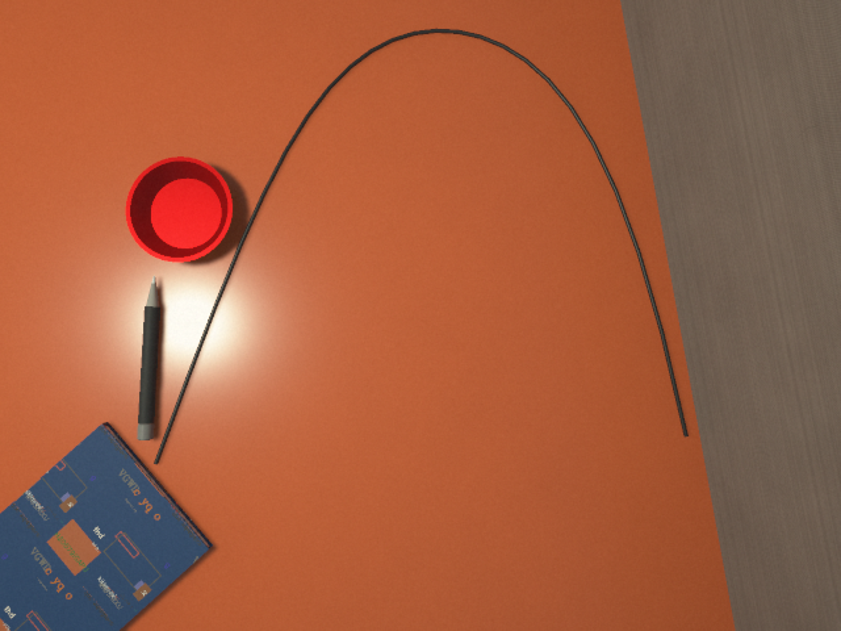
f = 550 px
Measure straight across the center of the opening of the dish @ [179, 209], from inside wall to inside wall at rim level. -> about 8.1 cm
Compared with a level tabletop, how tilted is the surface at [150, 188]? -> about 50 degrees
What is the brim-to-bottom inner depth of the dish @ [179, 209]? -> about 1.4 cm
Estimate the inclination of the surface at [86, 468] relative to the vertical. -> about 90 degrees
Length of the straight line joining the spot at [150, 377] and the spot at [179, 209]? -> about 14.3 cm
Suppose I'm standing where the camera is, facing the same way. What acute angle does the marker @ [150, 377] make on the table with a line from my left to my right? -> about 89 degrees
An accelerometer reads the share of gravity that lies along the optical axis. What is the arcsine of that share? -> about 86 degrees
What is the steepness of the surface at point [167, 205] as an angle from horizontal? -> about 0 degrees
